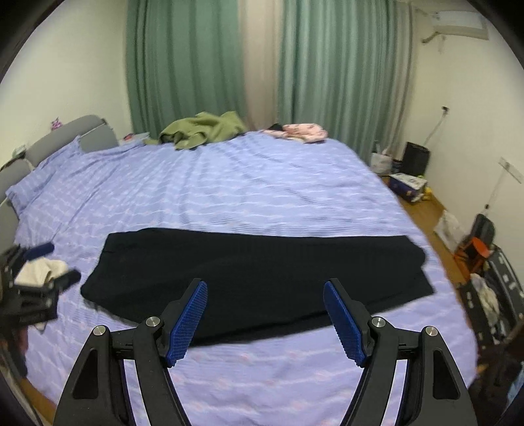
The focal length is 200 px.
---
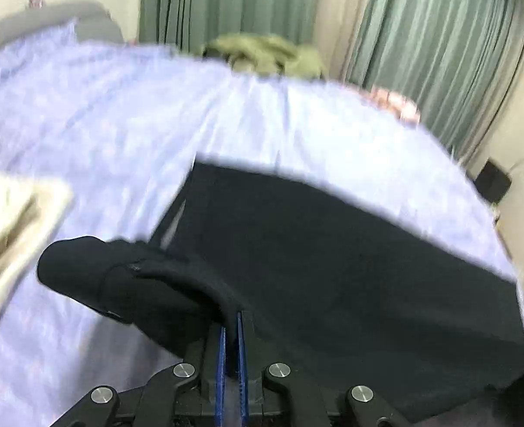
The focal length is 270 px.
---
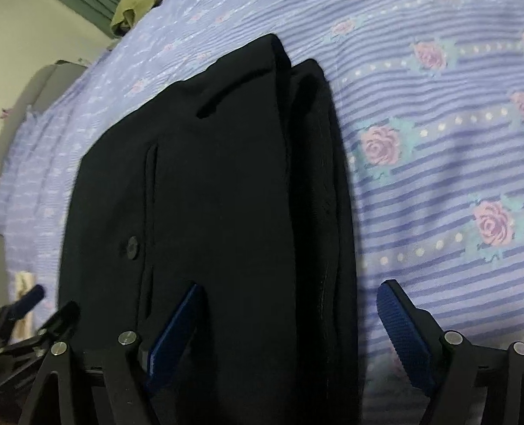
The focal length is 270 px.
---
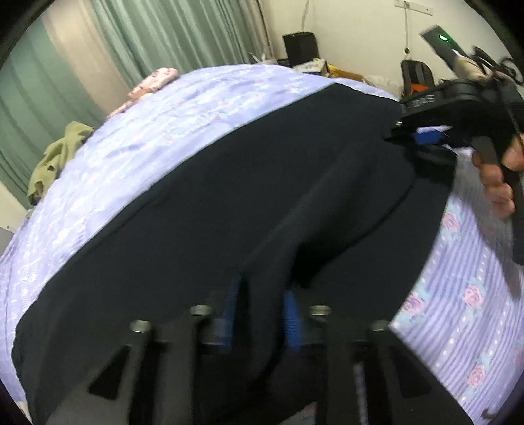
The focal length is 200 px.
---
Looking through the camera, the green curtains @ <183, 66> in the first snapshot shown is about 1486 mm away.
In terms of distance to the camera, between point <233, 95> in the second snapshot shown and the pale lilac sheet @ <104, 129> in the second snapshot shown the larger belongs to point <233, 95> in the second snapshot shown.
